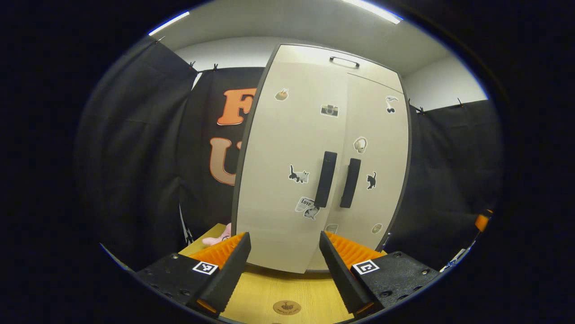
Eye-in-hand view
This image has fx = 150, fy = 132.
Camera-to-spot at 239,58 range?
86.2 cm
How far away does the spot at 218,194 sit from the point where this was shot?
86.7 cm
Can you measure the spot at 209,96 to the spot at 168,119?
36.0 cm
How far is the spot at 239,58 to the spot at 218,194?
125.5 cm
